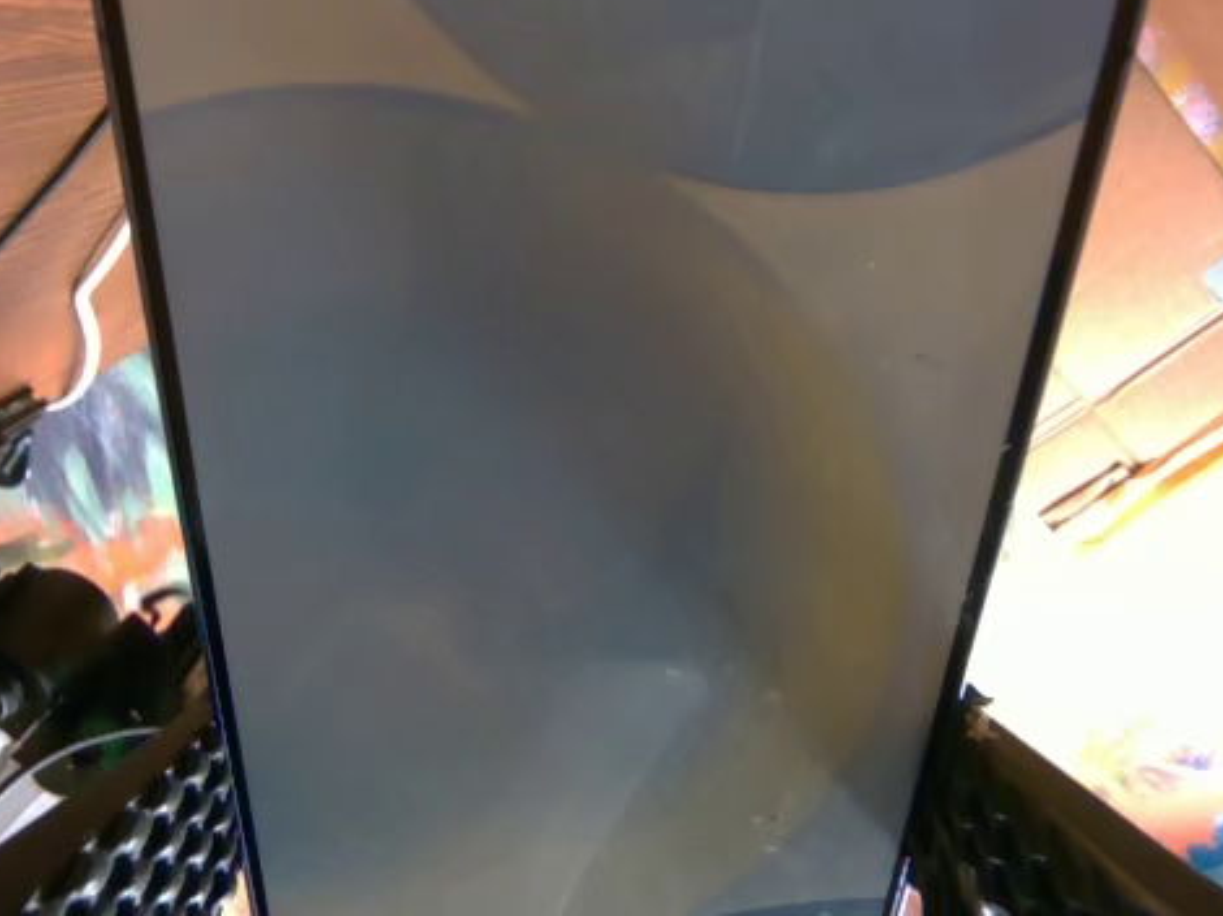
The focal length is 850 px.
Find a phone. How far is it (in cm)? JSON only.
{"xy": [607, 248], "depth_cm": 6.7}
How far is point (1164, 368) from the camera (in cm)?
87.8
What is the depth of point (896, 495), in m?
0.074
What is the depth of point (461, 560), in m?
0.078
